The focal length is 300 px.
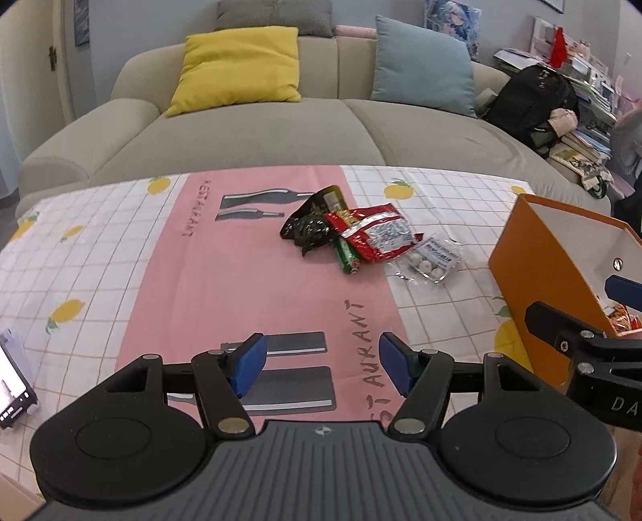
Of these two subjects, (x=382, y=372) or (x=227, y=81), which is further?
(x=227, y=81)

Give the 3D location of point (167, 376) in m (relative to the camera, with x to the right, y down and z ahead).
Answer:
(-0.051, 0.036, 0.085)

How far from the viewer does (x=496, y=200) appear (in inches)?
20.56

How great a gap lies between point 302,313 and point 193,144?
0.547 meters

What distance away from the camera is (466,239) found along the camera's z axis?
41.3 centimetres

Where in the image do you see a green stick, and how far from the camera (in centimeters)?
(346, 258), 33.9 centimeters

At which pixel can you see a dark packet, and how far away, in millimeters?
[311, 224], 361 millimeters

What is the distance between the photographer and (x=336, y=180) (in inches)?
20.24

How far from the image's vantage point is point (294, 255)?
14.32 inches

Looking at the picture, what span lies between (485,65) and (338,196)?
55.19 inches

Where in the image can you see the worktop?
(200, 280)

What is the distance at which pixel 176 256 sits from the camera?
35.1cm

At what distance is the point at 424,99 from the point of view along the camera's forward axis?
3.224 ft

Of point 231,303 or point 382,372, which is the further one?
point 231,303

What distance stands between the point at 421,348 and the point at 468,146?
67.7 centimetres

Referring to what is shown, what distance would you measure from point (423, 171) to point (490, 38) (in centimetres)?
134.5

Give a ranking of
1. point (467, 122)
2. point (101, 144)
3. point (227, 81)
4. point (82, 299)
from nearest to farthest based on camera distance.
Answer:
point (82, 299) < point (101, 144) < point (227, 81) < point (467, 122)

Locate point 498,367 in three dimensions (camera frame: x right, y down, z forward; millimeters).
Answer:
(56, 32, 81)

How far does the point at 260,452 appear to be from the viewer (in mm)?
52

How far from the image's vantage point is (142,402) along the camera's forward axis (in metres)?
0.061

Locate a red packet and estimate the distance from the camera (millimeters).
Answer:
(375, 232), 348 millimeters
